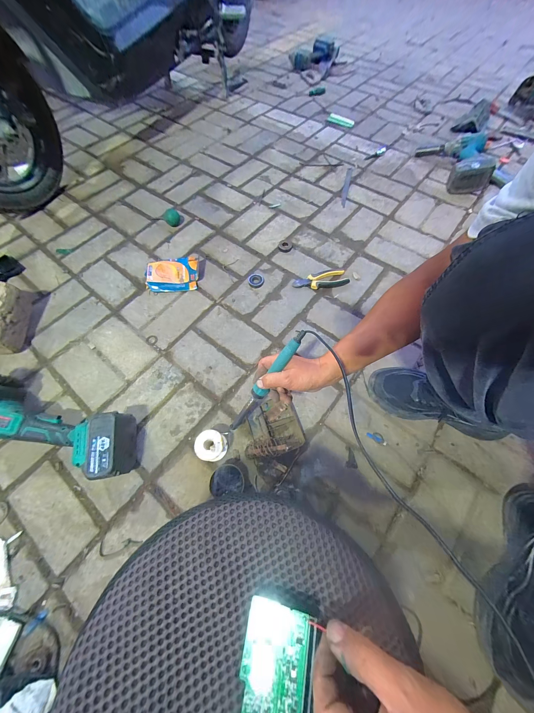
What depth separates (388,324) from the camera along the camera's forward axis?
14.29 inches

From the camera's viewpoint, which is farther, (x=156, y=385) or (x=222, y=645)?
(x=156, y=385)

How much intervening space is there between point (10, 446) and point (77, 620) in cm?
34.9

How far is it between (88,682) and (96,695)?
0.44 inches

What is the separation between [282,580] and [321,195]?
3.273 feet

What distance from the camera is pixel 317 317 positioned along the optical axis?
2.055ft

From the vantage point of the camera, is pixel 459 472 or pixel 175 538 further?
pixel 459 472

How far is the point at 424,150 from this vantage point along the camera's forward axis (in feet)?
2.985

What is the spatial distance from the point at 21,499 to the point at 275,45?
92.41 inches

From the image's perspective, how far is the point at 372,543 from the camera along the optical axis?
1.357 feet

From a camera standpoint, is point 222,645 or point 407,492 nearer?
point 222,645

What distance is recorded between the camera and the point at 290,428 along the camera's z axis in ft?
1.629

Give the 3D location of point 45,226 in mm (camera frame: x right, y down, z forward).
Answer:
(-726, -425, 774)

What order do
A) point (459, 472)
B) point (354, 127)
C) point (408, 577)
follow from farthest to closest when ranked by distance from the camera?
point (354, 127), point (459, 472), point (408, 577)

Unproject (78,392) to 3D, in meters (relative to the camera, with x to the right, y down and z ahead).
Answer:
(-0.432, 0.083, 0.542)

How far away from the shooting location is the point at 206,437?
0.453m

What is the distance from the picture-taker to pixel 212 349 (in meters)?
0.584

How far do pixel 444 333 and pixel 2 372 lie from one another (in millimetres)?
868

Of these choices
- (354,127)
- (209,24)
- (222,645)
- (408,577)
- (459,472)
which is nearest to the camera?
(222,645)

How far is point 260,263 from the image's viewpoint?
700 millimetres

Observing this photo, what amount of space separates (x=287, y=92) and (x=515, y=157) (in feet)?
3.415

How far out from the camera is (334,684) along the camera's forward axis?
0.581ft

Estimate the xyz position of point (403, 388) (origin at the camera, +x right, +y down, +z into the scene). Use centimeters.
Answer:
(28.0, 6.5, 48.5)
